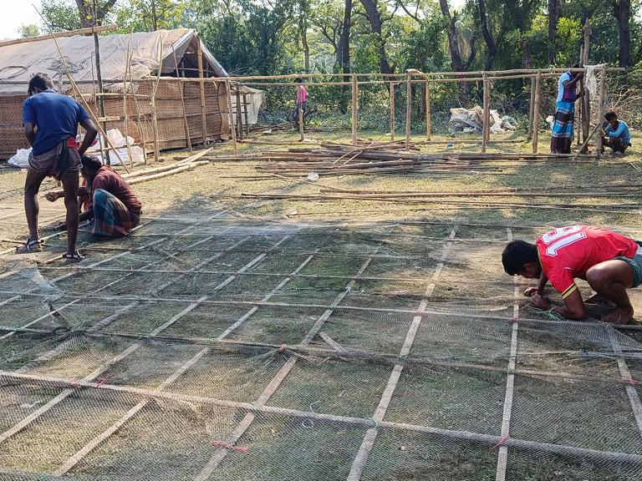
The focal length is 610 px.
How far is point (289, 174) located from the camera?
375 inches

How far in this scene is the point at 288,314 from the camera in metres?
3.46

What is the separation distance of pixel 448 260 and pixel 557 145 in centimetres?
659

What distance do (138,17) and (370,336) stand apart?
23.5m

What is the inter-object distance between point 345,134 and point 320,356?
1419cm

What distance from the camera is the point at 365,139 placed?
545 inches

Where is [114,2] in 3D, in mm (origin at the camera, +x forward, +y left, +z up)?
(21755, 7147, 8281)

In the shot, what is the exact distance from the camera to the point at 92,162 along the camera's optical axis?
5.60 meters

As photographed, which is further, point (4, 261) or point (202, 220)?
point (202, 220)

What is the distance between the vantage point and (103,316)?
3.58m

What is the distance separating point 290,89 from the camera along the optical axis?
902 inches

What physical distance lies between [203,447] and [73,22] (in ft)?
90.2

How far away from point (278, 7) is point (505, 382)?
75.1 ft

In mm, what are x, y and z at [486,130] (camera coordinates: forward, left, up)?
(10564, -2921, 1935)

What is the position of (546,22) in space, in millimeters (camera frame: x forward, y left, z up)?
(22380, -8451, 8206)

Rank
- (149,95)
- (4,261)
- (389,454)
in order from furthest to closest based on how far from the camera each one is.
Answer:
(149,95), (4,261), (389,454)

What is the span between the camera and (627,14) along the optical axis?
1947cm

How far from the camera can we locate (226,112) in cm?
1645

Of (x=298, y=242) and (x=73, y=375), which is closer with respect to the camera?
(x=73, y=375)

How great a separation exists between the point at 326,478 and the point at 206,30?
76.6 feet

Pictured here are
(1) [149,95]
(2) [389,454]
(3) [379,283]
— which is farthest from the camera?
(1) [149,95]

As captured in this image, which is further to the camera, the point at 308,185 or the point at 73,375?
the point at 308,185

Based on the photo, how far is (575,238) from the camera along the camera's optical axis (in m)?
3.05
